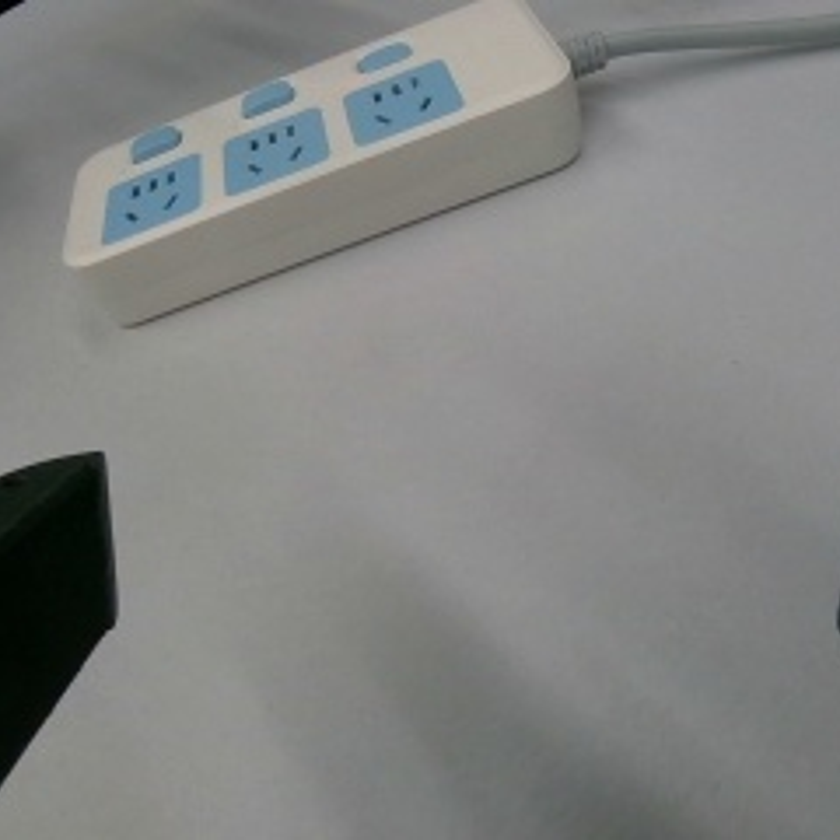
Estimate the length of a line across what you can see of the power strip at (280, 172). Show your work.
True span ~ 15.8 cm
Edges: (65, 253), (567, 66)
Apparent span = sqrt((567 - 65)**2 + (253 - 66)**2) = 536 px
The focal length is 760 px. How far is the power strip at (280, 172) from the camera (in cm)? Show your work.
Distance = focal length * true span / apparent span = 760 * 15.8 / 536 = 22.4 cm
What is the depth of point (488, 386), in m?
0.19
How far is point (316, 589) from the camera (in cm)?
17.3
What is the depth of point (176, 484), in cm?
20.4
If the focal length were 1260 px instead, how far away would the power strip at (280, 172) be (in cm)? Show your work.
Distance = focal length * true span / apparent span = 1260 * 15.8 / 536 = 37.1 cm
